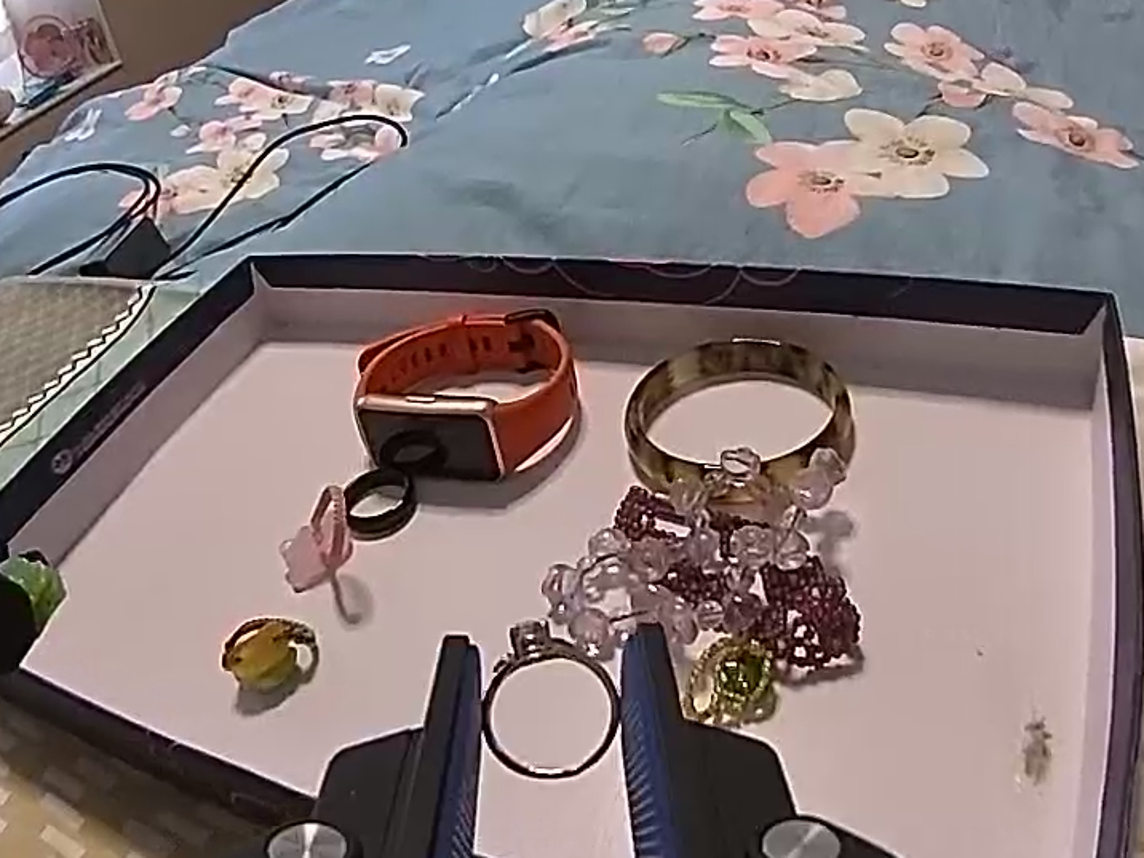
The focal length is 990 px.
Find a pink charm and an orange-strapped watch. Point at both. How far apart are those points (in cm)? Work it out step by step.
Pink charm: at (320, 547), depth ~ 25.4 cm
Orange-strapped watch: at (419, 432), depth ~ 26.7 cm
Difference across the image ~ 3.9 cm
Depth difference = 26.7 - 25.4 = 1.3 cm
Total distance = sqrt(difference across the image**2 + depth difference**2) = sqrt(3.9**2 + 1.3**2) = 4.1 cm
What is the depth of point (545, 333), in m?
0.296
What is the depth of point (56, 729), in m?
0.230
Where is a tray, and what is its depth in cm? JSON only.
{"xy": [996, 497], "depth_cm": 22.6}
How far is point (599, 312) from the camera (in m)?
0.302
